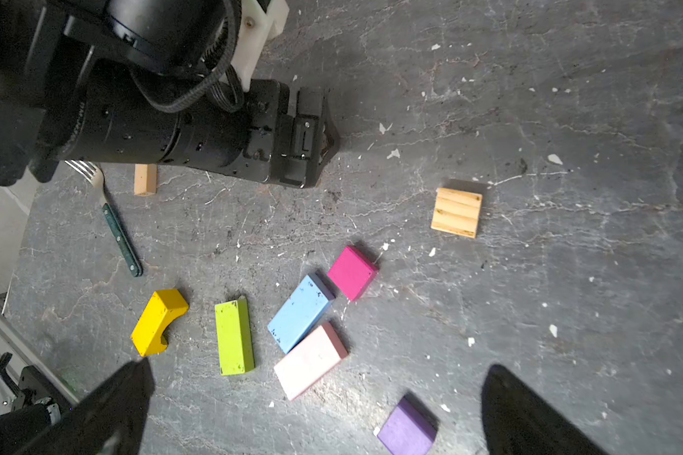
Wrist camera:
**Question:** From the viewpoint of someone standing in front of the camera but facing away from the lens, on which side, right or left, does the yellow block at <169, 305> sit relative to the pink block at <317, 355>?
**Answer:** Left

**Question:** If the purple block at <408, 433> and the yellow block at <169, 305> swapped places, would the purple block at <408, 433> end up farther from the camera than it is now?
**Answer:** Yes

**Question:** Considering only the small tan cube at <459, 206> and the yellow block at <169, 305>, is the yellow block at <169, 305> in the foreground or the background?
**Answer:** The background

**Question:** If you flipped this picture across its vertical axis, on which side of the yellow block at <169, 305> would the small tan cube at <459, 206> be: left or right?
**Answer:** Left

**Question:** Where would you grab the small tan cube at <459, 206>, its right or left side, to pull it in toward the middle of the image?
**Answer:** Left

